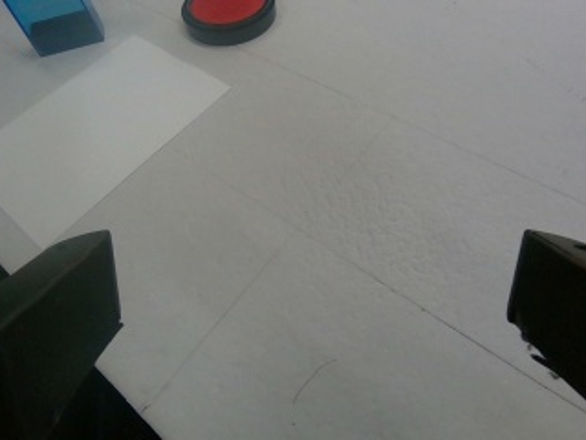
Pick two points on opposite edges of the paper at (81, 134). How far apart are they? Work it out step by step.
Real span ≈ 14.6 cm
Edges: (0, 204), (173, 56)
Span in pixels = √((173 - 0)² + (204 - 56)²) = 228 px
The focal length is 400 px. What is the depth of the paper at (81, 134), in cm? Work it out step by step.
Depth = focal length × real span / span in pixels = 400 × 14.6 / 228 = 25.6 cm
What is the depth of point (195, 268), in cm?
19.6
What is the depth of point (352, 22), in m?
0.280
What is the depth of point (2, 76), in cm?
29.0
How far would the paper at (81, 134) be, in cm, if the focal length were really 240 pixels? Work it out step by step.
Depth = focal length × real span / span in pixels = 240 × 14.6 / 228 = 15.4 cm
